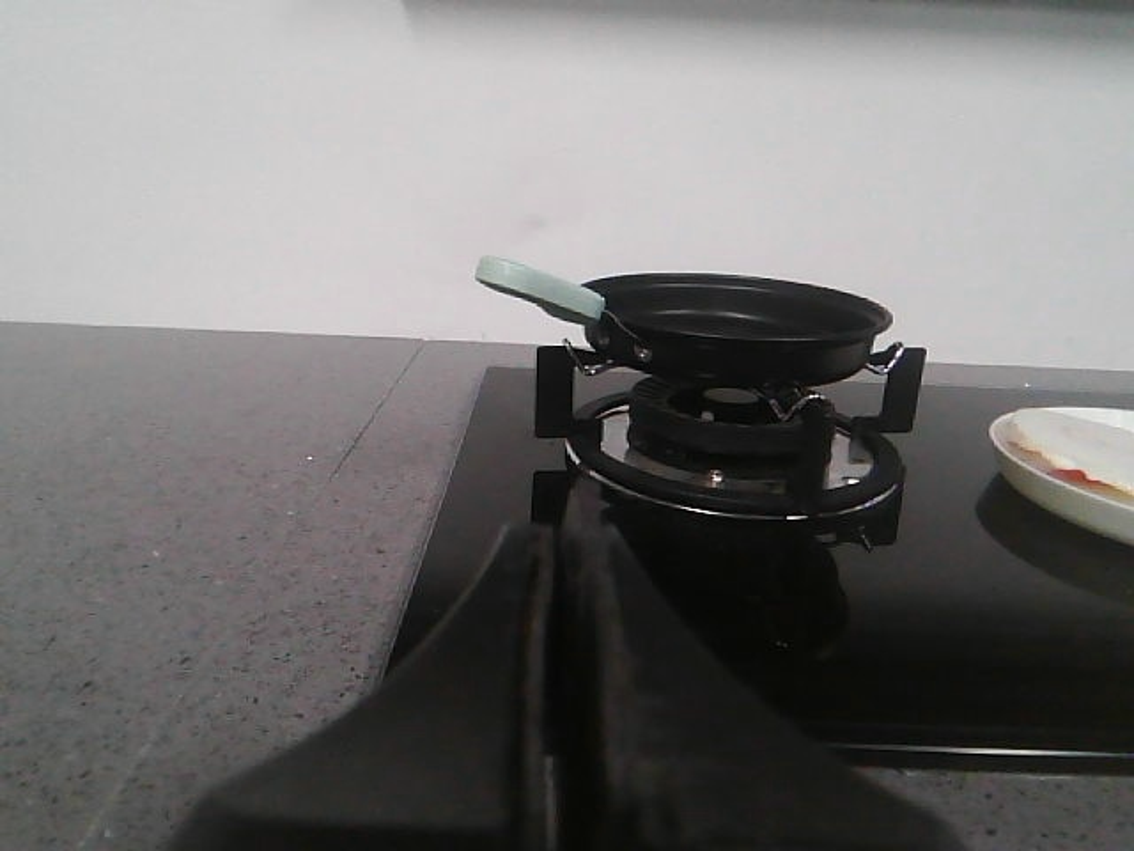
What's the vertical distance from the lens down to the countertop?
The camera is at 17.2 centimetres.
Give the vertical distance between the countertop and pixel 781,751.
It's 12.8 centimetres up.
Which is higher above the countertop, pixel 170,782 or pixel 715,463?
Pixel 715,463 is higher.
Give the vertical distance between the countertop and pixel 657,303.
Its height is 7.8 centimetres.
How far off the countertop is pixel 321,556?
It's 0.0 centimetres up.
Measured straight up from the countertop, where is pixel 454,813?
It's 13.0 centimetres up.
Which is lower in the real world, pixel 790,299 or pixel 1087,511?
Pixel 1087,511 is lower.
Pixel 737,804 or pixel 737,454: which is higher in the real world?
It's pixel 737,804.
